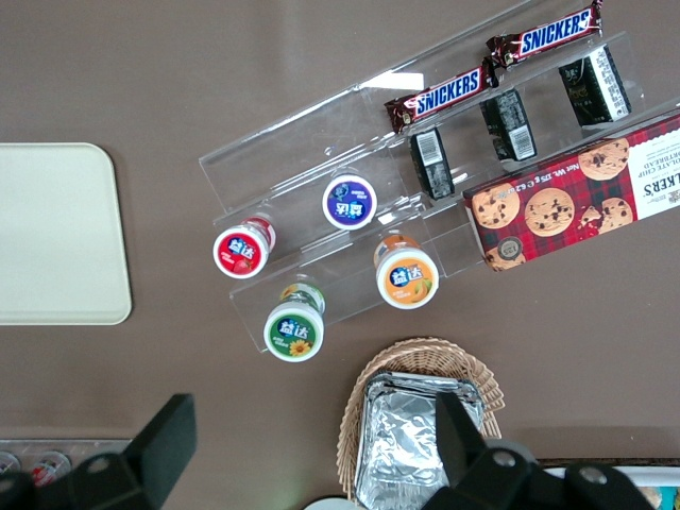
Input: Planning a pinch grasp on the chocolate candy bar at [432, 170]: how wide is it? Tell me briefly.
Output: Approximately 34 millimeters.
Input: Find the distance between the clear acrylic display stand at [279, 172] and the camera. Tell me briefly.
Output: Looks like 555 millimeters.
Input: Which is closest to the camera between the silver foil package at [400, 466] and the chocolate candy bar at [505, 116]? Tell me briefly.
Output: The chocolate candy bar.
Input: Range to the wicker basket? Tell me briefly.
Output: Maybe 598 millimeters.
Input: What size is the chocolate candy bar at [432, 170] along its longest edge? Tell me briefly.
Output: I make the chocolate candy bar at [432, 170] about 70 millimeters.
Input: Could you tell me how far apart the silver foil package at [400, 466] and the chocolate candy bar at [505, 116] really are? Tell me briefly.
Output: roughly 445 millimeters
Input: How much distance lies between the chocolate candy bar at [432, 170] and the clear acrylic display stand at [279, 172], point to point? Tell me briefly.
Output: Best guess: 212 millimeters.
